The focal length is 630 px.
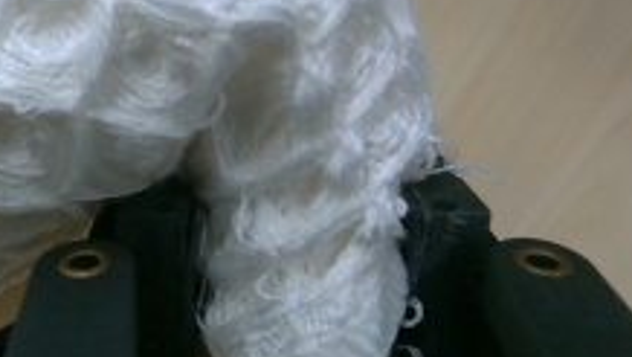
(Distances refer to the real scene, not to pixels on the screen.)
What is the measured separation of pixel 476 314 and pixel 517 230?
0.333 ft

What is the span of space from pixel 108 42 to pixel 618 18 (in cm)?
19.6

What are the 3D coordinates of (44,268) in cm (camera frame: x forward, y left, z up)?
(6.9, 3.0, -1.0)

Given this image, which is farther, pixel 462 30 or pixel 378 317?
pixel 462 30

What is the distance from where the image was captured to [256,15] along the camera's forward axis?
66 mm

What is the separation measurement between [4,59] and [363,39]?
0.04 meters

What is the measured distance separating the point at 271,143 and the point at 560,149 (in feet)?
0.45

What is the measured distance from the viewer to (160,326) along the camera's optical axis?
77 mm

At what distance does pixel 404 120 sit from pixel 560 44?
0.15 metres

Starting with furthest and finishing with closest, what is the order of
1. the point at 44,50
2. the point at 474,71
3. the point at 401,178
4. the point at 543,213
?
the point at 474,71, the point at 543,213, the point at 401,178, the point at 44,50

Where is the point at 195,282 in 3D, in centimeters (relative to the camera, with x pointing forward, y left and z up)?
(7.9, 1.5, -1.3)

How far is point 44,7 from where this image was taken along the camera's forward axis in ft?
0.20

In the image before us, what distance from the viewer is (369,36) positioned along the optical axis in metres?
0.07

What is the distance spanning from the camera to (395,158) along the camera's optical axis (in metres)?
0.08

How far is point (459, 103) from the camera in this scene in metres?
0.19

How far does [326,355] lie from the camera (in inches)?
2.90

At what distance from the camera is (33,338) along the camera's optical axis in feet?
0.19

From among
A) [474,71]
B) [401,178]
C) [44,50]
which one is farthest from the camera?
[474,71]

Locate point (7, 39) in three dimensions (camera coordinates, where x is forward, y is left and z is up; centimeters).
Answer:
(6.1, 3.2, 1.4)

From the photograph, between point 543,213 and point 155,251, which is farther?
point 543,213

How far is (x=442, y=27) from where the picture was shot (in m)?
0.21

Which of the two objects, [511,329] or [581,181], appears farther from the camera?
[581,181]
